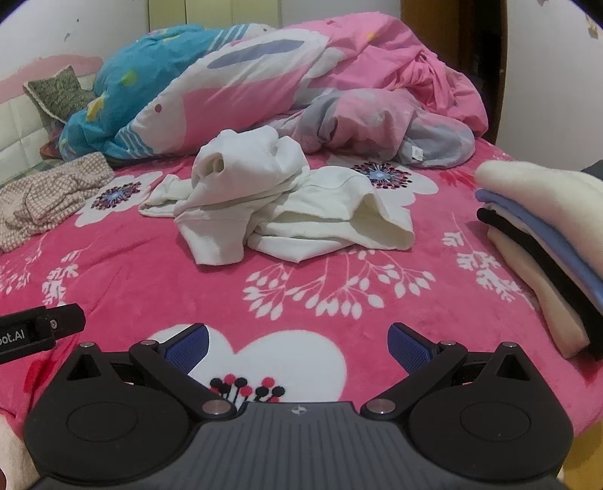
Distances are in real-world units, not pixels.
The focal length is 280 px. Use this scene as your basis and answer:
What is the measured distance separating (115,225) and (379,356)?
465 millimetres

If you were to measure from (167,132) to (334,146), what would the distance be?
0.40 meters

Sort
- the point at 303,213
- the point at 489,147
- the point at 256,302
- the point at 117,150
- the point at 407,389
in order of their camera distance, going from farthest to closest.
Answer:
the point at 489,147, the point at 117,150, the point at 303,213, the point at 256,302, the point at 407,389

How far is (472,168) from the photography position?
585 mm

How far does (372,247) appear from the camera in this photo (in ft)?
1.12

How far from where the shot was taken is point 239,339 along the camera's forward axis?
246mm

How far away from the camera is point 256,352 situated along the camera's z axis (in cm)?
23.5

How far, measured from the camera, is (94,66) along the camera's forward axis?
915 millimetres

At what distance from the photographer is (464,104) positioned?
780 mm

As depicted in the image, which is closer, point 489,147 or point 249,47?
point 249,47

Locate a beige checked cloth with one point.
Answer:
(42, 192)

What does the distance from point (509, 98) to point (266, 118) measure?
1.82 meters

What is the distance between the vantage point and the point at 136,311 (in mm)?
270

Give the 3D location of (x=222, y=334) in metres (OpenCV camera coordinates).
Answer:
(-0.072, 0.070, 0.249)

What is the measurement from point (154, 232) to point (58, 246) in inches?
8.79

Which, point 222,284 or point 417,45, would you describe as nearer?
point 222,284

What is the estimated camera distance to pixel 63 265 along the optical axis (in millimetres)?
332

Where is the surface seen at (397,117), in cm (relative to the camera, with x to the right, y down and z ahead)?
(20.2, -29.5, 50.8)

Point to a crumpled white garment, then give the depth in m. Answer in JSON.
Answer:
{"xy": [279, 204], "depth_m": 0.357}

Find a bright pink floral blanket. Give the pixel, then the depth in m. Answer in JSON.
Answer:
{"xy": [332, 287], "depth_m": 0.297}
